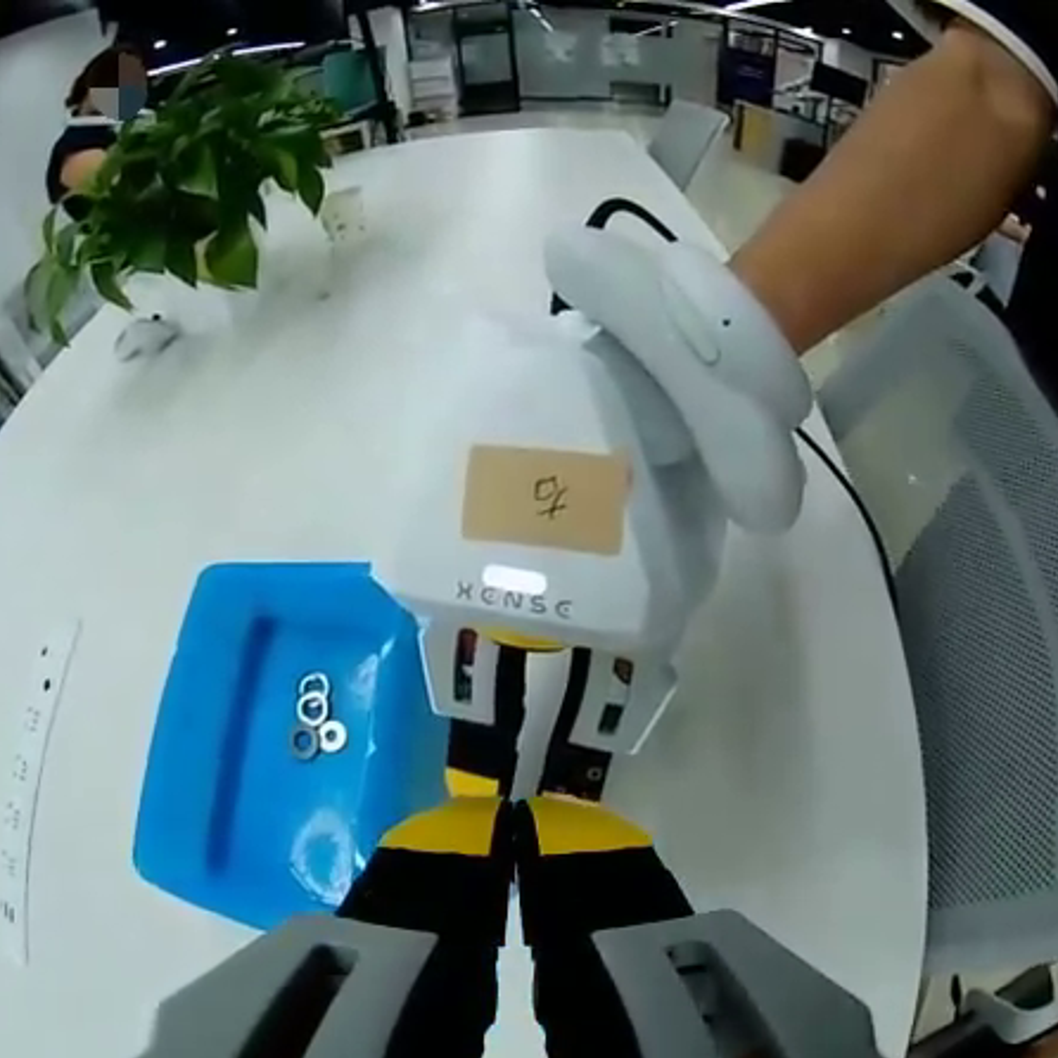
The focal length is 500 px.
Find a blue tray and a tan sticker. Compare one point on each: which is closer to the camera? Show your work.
Blue tray: at (259, 836), depth ≈ 20.5 cm
Tan sticker: at (561, 499), depth ≈ 7.7 cm
Compare the depths: 7.7 < 20.5
Closer to the camera: tan sticker
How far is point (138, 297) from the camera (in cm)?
42.1
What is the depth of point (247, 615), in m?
0.258
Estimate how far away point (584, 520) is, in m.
0.076
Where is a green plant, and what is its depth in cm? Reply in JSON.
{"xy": [202, 219], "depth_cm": 33.8}
